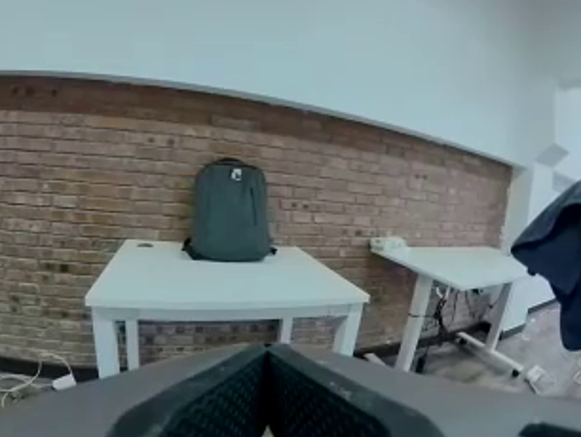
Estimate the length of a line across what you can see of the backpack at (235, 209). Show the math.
Actual span ≈ 27.2 cm
Edges: (194, 209), (266, 209)
Span in the image = 266 - 194 = 72 px
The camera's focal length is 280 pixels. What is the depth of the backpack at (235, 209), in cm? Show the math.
Depth = focal length * actual span / span in the image = 280 * 27.2 / 72 = 105.8 cm
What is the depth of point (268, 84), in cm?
111.6
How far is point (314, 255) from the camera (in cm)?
142.2
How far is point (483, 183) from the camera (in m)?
1.727
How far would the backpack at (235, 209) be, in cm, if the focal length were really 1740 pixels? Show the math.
Depth = focal length * actual span / span in the image = 1740 * 27.2 / 72 = 657.3 cm
